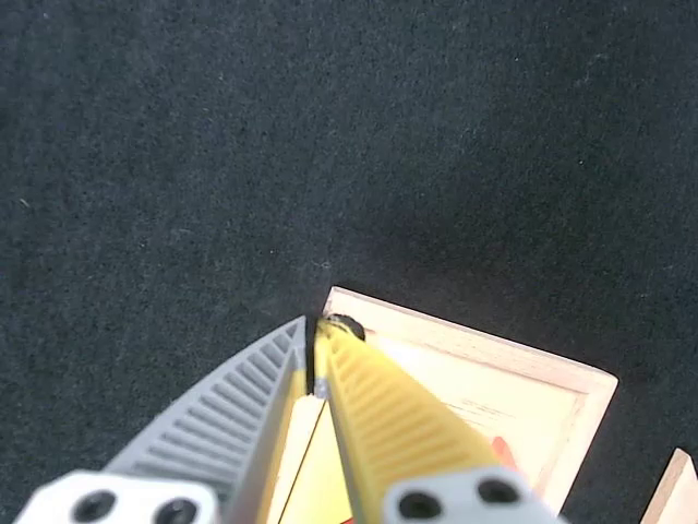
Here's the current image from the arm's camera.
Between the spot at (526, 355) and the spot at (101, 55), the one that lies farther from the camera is the spot at (526, 355).
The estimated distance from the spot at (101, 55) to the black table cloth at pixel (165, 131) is 3 cm.
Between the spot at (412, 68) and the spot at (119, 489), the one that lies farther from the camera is the spot at (412, 68).
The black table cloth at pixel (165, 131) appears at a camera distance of 16 cm.
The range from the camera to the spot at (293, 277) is 17 cm.
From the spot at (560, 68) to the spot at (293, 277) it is 12 cm.
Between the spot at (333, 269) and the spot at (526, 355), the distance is 8 cm.
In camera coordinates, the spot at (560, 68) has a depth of 17 cm.
